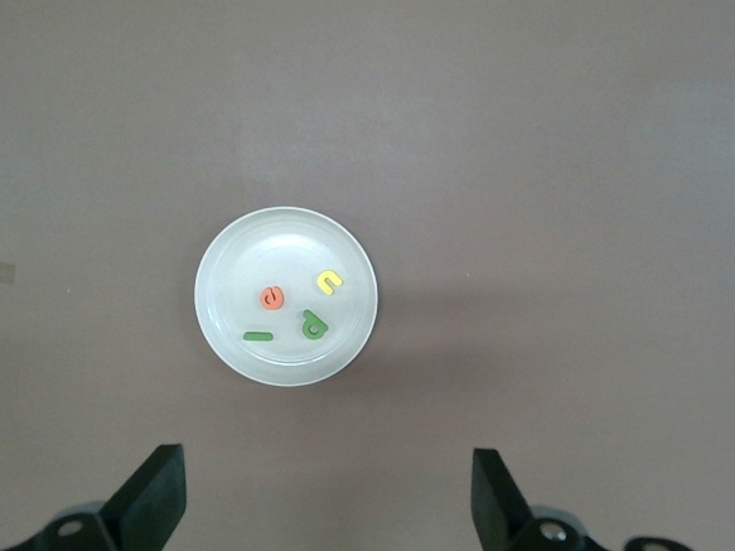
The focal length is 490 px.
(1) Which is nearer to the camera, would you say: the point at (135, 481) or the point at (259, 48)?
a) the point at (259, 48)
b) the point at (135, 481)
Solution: b) the point at (135, 481)
